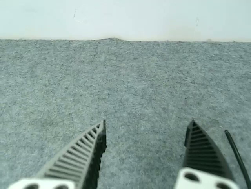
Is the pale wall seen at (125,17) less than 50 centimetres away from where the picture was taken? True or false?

True.

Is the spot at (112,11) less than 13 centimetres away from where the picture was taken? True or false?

False.

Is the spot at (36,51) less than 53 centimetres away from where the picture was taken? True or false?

True.

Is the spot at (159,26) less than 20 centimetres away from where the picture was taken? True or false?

False.

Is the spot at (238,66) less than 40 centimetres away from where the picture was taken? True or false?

True.

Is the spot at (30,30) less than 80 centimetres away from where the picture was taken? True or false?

True.

